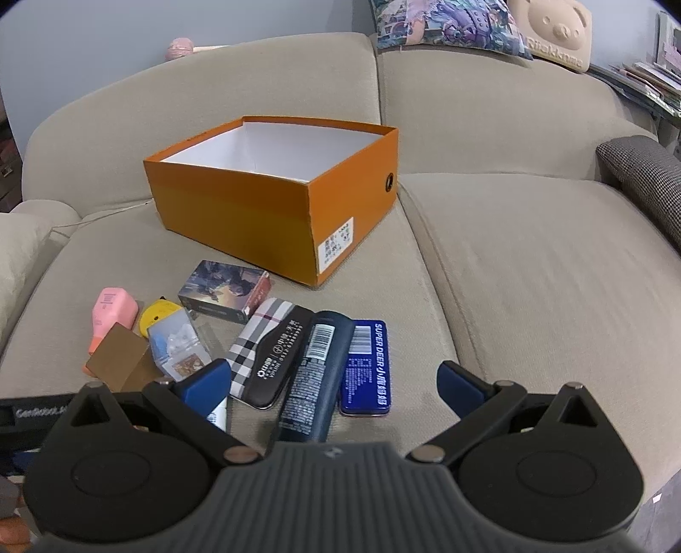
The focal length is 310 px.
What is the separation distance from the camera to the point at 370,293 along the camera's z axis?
332mm

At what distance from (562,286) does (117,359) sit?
0.49 m

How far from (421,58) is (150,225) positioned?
1.931 ft

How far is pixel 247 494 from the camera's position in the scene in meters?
0.04

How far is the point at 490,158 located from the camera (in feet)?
1.80

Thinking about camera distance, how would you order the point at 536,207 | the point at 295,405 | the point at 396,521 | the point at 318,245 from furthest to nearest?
the point at 536,207
the point at 318,245
the point at 295,405
the point at 396,521

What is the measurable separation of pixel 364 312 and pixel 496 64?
1.962 feet

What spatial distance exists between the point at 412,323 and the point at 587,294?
0.808ft

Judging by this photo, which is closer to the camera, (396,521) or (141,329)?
(396,521)

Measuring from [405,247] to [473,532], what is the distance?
367 millimetres

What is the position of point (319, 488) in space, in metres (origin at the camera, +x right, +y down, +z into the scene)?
(-0.002, 0.035, 0.046)

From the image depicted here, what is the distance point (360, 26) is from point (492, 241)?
2.075 ft

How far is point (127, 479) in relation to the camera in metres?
0.04

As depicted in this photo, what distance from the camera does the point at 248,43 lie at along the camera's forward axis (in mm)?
483

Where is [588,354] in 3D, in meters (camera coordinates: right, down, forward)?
(0.273, 0.074, 0.247)

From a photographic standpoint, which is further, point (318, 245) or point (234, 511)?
point (318, 245)

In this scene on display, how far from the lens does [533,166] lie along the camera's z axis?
550 millimetres

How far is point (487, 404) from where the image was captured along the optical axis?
72mm

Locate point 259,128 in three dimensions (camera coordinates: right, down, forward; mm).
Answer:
(-123, -267, 483)

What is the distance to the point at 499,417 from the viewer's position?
0.214 feet

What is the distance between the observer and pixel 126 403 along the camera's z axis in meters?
0.07

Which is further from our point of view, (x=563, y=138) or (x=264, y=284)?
(x=563, y=138)

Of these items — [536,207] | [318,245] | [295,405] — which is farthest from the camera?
[536,207]
